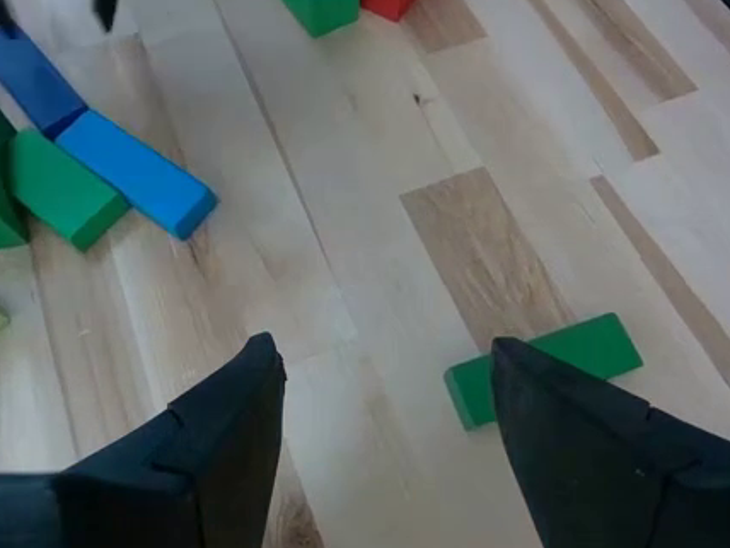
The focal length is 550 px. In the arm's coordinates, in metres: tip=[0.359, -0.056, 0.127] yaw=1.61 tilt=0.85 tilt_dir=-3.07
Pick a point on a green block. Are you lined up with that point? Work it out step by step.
Green block: pixel (67, 197)
Where the gripper would land if it went straight down: (376, 467)
Offset right in the picture ≈ -0.131 m
Offset up in the picture ≈ 0.107 m
Picture right, in the arm's axes = (cos(yaw), sin(yaw)) = (cos(1.61), sin(1.61)) = (-0.039, 0.999)
Picture up, in the arm's axes = (-sin(yaw), cos(yaw)) = (-0.999, -0.039)
Move = offset right × picture right + offset up × picture up = -0.131 × (-0.039, 0.999) + 0.107 × (-0.999, -0.039) = (-0.102, -0.135) m
Target = tip + move = (0.359, -0.056) + (-0.102, -0.135) = (0.257, -0.191) m
Length of the move = √((-0.102)² + (-0.135)²) = 0.169 m
Lined up (within 0.02 m)? 0.169 ≥ 0.02, so no
